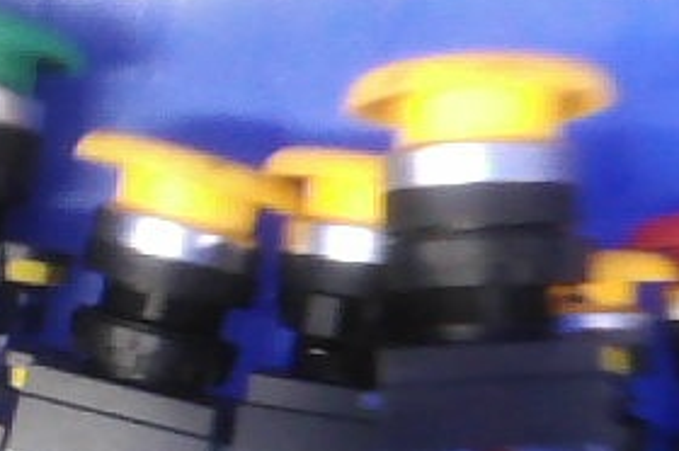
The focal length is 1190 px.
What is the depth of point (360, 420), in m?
0.193
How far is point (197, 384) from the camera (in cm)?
19.7
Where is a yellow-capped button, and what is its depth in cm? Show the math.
Pixel: (493, 95)
Edge pixels: (347, 104), (614, 90)
Apparent span = sqrt((614 - 347)^2 + (104 - 90)^2) = 267 px
True span: about 3.8 cm
Depth = focal length * true span / apparent span = 1190 * 3.8 / 267 = 16.9 cm
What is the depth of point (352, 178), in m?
0.194
